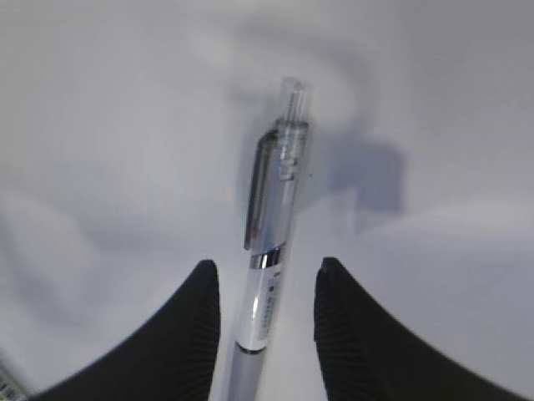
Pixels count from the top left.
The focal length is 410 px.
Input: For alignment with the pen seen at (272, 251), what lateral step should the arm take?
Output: 0.3 cm to the right or so.
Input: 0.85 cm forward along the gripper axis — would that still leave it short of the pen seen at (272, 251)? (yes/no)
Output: yes
